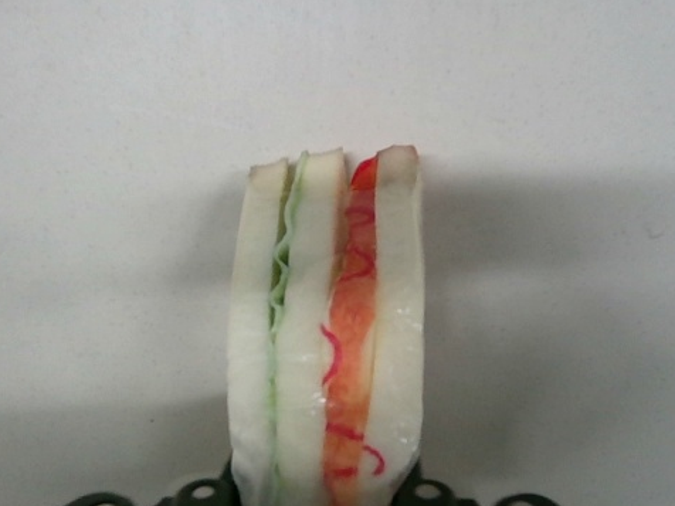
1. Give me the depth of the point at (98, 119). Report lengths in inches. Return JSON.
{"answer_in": 6.8}
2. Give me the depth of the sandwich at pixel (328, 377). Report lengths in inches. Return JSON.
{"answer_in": 4.3}
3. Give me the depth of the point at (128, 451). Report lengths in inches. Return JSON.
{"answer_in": 7.7}
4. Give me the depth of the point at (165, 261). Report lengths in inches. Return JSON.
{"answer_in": 7.2}
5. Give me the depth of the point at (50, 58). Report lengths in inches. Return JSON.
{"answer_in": 6.6}
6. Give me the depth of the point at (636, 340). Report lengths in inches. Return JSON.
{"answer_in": 7.4}
